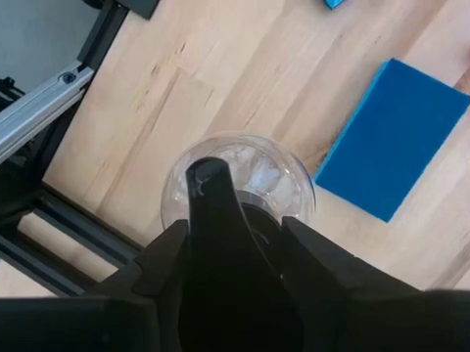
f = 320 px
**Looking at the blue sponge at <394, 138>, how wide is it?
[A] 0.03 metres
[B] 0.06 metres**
B

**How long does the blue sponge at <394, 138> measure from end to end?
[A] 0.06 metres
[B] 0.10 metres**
B

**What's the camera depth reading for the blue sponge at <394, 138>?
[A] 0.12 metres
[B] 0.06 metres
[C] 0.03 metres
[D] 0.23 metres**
D

